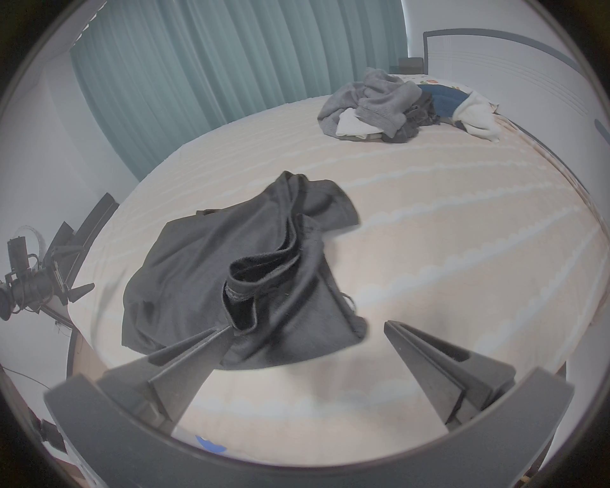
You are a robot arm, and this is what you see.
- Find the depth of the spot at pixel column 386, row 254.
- Its depth is about 5.6 in.
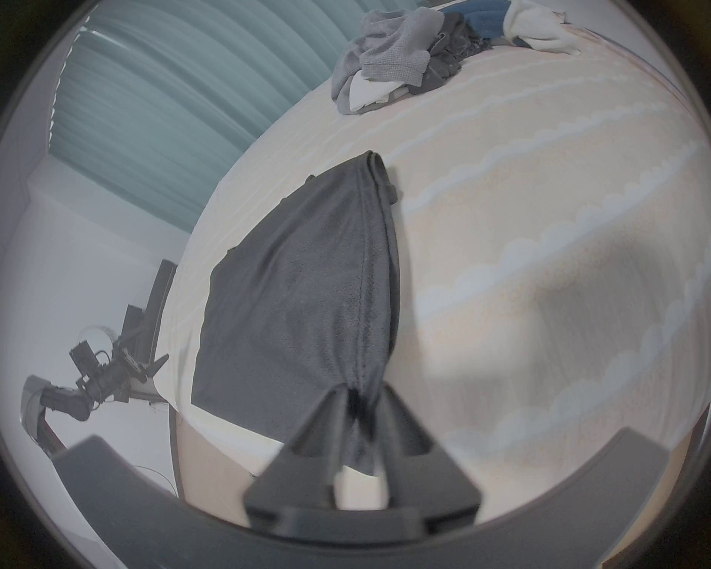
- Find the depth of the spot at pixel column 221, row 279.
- Its depth is about 10.8 in.
